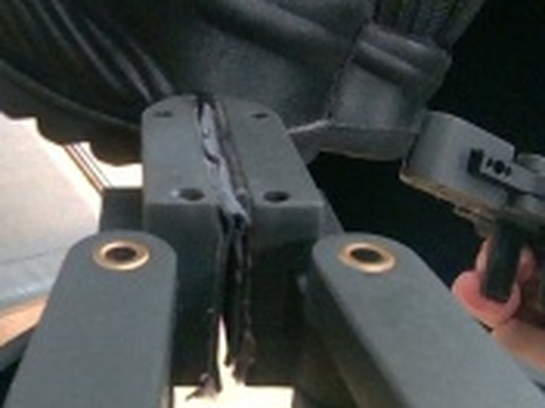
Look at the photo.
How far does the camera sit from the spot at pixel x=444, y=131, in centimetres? 22.5 centimetres.
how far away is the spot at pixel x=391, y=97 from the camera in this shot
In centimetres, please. 20.5 centimetres.
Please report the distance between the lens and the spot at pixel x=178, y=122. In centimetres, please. 11.0 centimetres.
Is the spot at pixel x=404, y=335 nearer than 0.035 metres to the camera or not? No.
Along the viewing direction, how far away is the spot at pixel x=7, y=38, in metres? 0.137 metres.
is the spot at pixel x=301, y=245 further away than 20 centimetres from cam No.
